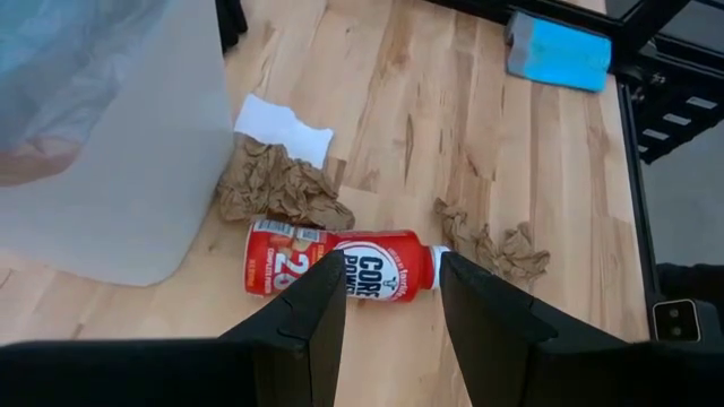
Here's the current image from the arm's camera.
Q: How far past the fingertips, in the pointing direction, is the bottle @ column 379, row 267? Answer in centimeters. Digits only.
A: 18.7
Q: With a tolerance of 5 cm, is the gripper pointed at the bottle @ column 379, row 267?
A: no
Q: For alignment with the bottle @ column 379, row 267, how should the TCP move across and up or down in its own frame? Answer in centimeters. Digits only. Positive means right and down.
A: 0.2, 10.4
